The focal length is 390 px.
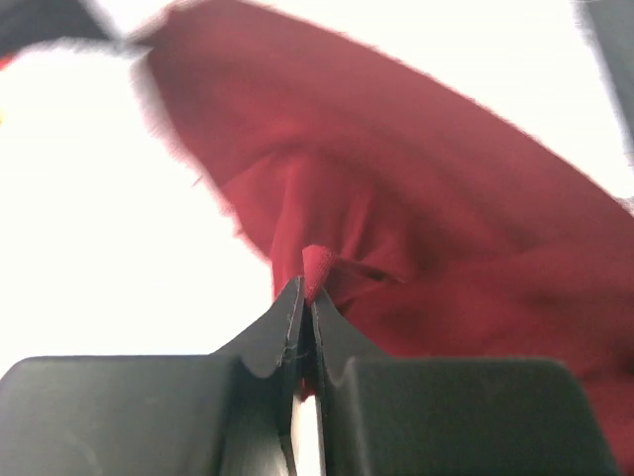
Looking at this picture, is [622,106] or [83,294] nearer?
[622,106]

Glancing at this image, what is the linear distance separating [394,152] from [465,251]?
0.086 meters

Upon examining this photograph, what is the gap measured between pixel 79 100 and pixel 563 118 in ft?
1.467

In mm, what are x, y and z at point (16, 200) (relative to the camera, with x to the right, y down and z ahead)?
(-354, -49, 464)

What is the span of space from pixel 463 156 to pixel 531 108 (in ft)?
0.166

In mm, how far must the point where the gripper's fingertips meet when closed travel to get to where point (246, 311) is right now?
209

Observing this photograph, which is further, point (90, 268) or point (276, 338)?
point (90, 268)

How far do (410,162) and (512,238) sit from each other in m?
0.086

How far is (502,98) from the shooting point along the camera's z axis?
0.258m

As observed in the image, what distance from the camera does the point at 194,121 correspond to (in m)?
0.347

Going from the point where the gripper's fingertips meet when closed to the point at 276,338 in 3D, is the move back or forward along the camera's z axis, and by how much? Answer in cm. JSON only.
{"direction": "back", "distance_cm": 6.1}

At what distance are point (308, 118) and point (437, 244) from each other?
0.137 metres

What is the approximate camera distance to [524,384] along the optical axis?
0.105 ft

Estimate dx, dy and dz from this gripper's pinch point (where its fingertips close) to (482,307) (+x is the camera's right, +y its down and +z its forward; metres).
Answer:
(0.117, 0.026, 0.109)

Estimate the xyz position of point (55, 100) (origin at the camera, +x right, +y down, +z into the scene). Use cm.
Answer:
(-28.2, -15.7, 42.7)

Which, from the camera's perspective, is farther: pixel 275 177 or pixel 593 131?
pixel 275 177

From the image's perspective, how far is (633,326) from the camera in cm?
22.4

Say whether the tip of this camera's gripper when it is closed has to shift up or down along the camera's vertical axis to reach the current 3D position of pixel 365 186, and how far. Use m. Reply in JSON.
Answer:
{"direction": "up", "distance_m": 0.058}

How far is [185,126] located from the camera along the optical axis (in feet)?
1.156

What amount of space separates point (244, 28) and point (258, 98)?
62 millimetres

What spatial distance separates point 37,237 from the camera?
1.486 feet

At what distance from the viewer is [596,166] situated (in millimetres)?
240

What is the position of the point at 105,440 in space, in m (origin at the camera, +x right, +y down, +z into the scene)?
(-0.016, 0.015, 0.030)

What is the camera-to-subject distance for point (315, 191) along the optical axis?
0.963 ft

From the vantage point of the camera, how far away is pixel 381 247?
0.906 ft

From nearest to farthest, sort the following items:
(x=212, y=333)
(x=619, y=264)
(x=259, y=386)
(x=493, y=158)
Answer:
(x=259, y=386), (x=619, y=264), (x=493, y=158), (x=212, y=333)

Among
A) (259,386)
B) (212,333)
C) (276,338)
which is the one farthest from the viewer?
(212,333)
